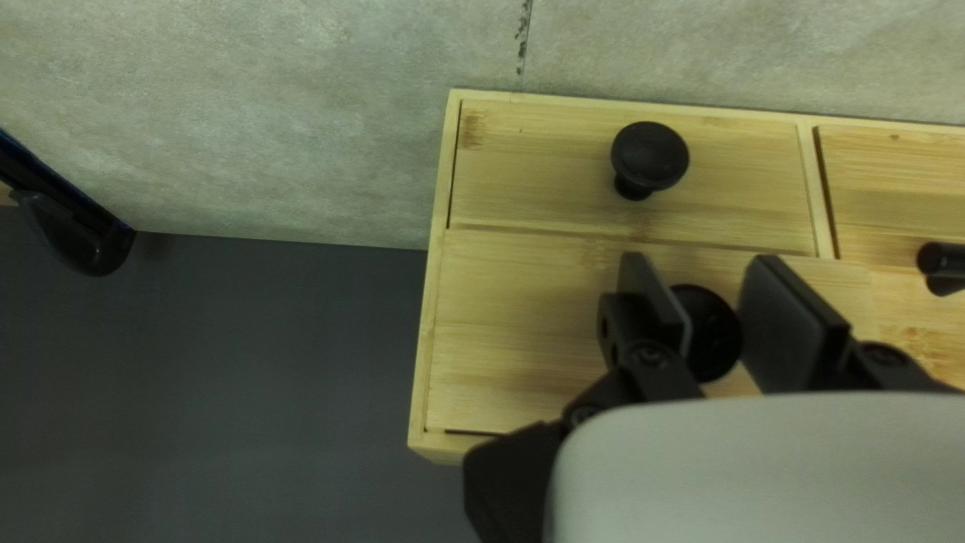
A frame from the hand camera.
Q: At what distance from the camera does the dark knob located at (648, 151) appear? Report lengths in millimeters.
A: 211 mm.
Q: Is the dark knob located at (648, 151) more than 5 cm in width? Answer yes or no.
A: No.
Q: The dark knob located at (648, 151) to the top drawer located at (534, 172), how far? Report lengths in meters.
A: 0.048 m.
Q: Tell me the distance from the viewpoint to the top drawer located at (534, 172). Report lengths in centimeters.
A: 23.4 cm.
